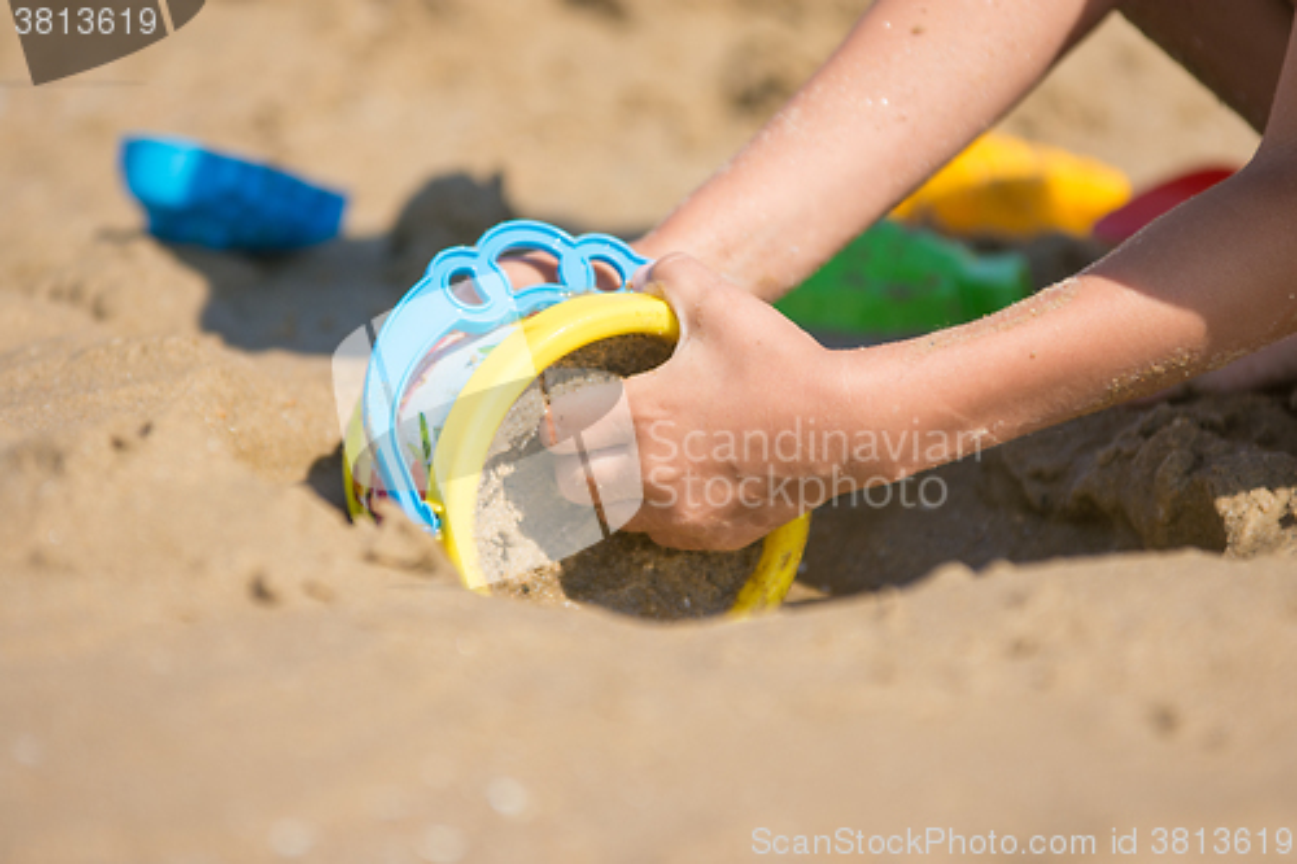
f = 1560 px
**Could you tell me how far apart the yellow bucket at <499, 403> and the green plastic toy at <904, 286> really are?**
0.311 meters

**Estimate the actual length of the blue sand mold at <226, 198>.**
0.106 meters

